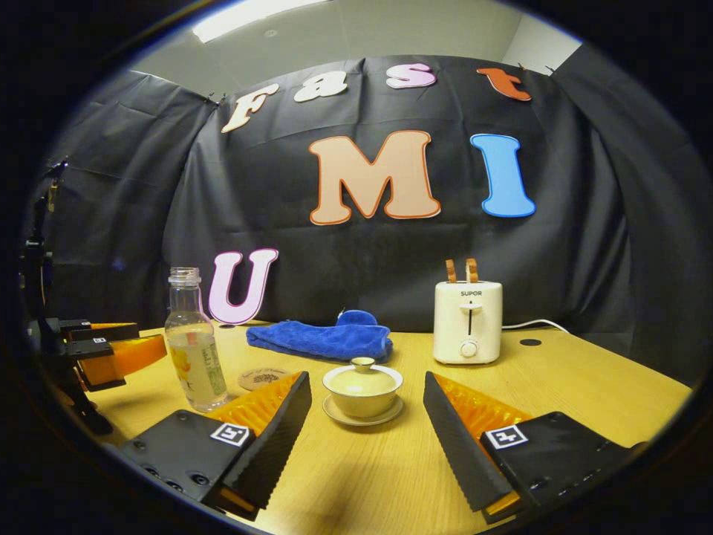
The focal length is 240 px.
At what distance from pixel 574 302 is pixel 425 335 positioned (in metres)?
0.479

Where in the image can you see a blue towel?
(323,339)

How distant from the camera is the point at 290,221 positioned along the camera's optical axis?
0.771 m

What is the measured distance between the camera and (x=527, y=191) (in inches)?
21.40

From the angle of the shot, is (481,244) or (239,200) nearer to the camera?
(481,244)

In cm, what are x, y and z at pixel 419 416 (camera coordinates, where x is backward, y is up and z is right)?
(-23.5, -21.0, 7.4)

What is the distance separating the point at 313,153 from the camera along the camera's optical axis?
2.415 ft

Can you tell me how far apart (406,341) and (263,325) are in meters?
0.484

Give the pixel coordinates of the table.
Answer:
(568, 386)

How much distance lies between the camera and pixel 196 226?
90.3 centimetres

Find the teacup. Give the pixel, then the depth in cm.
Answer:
(362, 386), 22.5 cm

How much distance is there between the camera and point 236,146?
2.823 ft

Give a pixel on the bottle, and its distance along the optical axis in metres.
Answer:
(196,345), 0.217 metres

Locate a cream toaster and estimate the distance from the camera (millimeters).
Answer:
[468, 322], 381 millimeters

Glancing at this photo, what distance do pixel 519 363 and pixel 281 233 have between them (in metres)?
0.794

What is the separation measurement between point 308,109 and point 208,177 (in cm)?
57.0

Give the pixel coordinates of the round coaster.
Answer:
(264,378)

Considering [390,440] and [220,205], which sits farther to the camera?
[220,205]

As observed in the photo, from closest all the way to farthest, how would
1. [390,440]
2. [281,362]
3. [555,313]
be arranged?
[390,440]
[281,362]
[555,313]

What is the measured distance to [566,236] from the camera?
1.577 ft

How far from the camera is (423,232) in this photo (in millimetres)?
659

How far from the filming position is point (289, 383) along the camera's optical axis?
4.95 inches

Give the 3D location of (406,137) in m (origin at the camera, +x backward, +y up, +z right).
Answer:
(-0.650, 0.474, 0.151)
